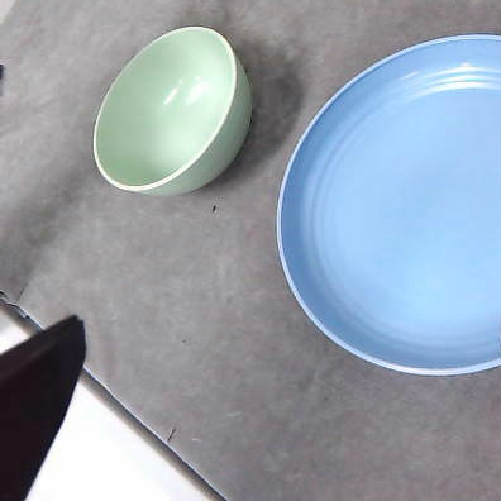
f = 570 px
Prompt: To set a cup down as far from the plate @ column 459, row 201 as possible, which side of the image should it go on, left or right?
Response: Left

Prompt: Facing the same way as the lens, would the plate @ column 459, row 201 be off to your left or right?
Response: Right

